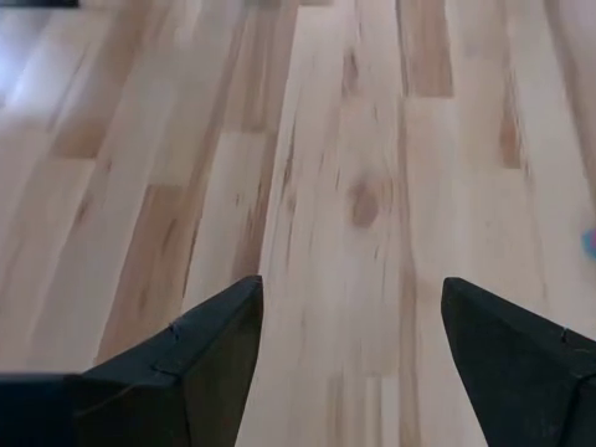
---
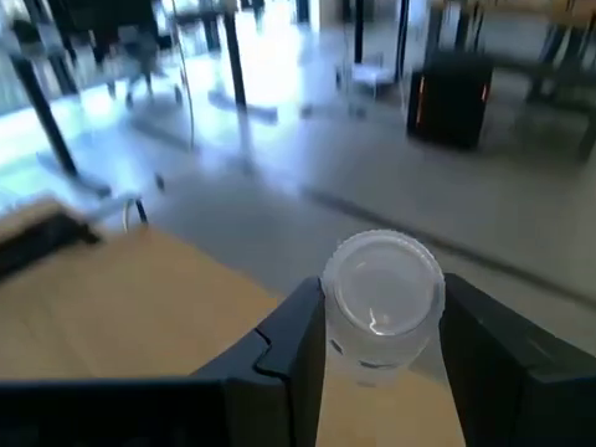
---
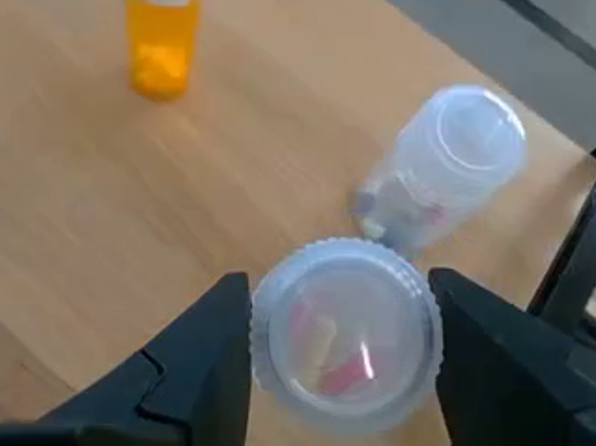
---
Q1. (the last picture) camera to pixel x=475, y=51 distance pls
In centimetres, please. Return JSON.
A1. {"result_cm": 149.5}

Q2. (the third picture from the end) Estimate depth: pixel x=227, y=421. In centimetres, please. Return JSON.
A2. {"result_cm": 7.8}

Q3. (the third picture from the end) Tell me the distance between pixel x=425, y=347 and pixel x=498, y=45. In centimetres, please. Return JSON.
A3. {"result_cm": 26.0}

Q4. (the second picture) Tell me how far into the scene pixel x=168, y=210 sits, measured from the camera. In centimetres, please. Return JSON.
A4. {"result_cm": 215.5}

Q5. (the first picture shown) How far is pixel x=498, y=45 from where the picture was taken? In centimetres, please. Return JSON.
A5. {"result_cm": 32.6}

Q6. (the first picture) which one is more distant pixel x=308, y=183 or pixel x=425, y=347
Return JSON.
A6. {"result": "pixel x=308, y=183"}

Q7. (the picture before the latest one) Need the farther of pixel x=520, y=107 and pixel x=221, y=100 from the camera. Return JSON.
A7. {"result": "pixel x=221, y=100"}

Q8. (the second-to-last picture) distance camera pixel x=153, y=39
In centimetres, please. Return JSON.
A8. {"result_cm": 232.4}

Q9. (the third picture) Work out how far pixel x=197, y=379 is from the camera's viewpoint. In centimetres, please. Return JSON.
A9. {"result_cm": 6.8}

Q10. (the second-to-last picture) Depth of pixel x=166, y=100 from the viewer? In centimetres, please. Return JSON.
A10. {"result_cm": 338.5}

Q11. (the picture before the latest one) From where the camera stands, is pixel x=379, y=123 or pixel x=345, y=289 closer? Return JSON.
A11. {"result": "pixel x=345, y=289"}

